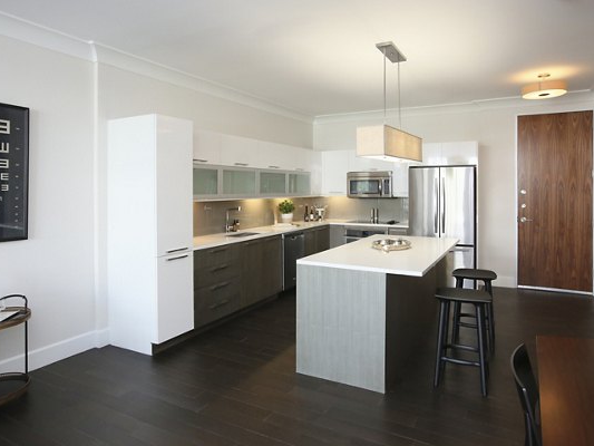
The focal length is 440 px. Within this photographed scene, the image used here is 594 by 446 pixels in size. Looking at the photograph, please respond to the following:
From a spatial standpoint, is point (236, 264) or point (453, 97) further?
point (453, 97)

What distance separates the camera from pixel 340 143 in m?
7.37

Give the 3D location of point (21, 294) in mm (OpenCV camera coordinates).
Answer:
(-2125, 555, 3428)

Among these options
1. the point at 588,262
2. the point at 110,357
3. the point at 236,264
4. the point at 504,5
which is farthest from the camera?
the point at 588,262

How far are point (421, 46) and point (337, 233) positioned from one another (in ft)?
11.4

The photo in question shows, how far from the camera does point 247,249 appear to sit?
494 cm

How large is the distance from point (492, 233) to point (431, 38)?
3.56 metres

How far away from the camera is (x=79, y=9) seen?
10.1ft

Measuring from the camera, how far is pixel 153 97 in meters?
4.43

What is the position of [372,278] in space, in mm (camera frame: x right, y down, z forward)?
(539, 392, 3098)

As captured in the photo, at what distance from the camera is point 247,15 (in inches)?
124

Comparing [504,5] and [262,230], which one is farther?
[262,230]

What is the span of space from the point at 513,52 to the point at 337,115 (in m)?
3.50

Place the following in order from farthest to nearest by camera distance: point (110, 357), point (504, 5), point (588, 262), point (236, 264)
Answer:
point (588, 262) > point (236, 264) > point (110, 357) > point (504, 5)

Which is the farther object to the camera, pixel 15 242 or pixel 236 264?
pixel 236 264

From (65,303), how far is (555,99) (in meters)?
6.27

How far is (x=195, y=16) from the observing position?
318cm

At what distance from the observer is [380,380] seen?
10.1ft

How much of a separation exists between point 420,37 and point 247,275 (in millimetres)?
2976

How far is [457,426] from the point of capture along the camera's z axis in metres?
2.61

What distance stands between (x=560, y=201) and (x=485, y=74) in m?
2.32

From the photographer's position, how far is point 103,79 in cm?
392

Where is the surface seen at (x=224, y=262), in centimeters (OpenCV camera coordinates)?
(-75, 41, 458)
